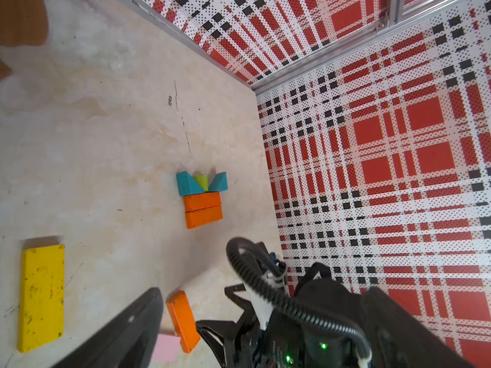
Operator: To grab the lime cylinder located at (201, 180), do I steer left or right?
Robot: left
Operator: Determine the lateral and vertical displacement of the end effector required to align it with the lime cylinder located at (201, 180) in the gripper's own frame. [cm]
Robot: left: 12.3, down: 10.0
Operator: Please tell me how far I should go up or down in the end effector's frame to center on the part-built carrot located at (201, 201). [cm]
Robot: down: 13.1
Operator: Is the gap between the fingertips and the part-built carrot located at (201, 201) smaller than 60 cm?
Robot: Yes.
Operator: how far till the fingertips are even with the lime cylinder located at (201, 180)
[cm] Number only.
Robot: 31.7
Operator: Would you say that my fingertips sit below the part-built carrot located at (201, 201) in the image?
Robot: Yes.
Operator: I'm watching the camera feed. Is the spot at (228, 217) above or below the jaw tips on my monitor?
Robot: Above.
